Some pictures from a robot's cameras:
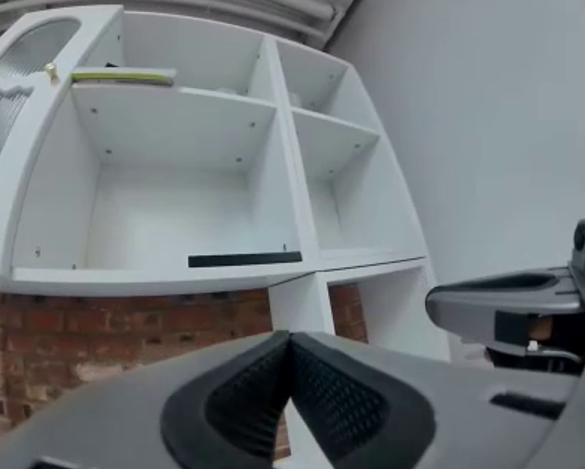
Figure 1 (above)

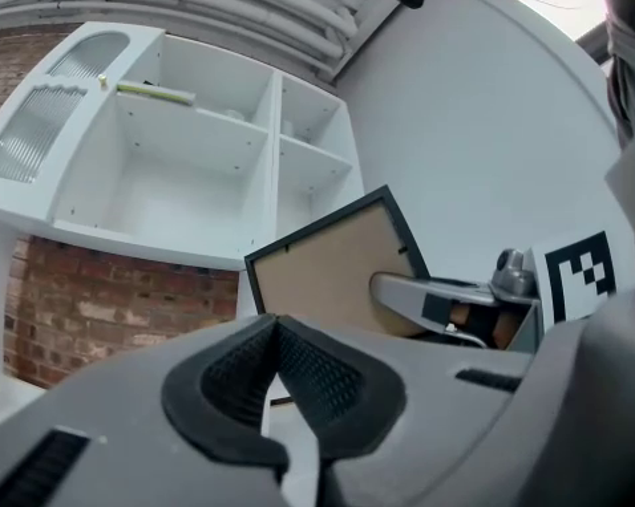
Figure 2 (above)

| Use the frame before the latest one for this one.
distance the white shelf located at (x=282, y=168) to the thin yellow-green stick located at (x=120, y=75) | 33.1 centimeters |
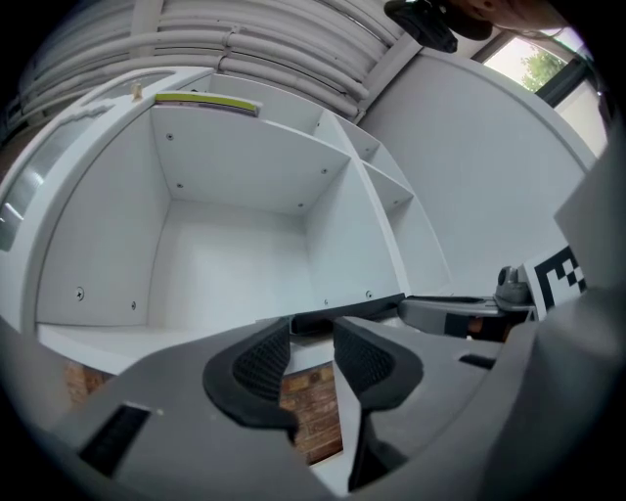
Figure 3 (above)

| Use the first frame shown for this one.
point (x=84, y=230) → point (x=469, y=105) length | 119.2 centimeters |
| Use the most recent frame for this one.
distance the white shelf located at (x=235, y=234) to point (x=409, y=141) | 116.1 centimeters |
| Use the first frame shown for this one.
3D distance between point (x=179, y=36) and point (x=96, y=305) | 71.6 centimeters |
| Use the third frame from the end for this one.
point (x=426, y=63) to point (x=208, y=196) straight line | 102.2 centimeters |
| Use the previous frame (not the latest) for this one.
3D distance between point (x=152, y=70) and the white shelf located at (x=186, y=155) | 31.9 centimeters |
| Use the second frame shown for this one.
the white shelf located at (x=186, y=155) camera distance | 46.5 centimeters |
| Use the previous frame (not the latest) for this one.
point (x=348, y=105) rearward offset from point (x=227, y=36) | 48.4 centimeters |
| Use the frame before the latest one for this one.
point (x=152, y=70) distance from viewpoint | 32.0 centimeters |
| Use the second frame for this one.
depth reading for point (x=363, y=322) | 19.4 centimeters |
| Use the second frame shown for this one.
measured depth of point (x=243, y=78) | 50.0 centimeters |
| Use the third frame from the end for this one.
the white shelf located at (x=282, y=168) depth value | 38.7 centimeters |
